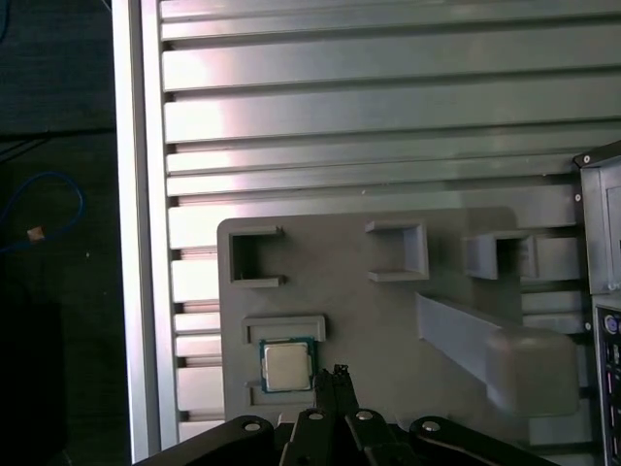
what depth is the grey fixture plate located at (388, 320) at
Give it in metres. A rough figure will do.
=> 0.28 metres
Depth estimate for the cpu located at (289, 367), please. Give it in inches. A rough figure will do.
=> 10 inches
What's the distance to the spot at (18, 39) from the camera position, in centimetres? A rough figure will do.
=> 122 centimetres
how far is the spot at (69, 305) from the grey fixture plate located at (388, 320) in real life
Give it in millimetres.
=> 1206 millimetres
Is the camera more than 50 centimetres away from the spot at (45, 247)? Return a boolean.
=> true
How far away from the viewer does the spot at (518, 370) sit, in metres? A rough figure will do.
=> 0.14 metres
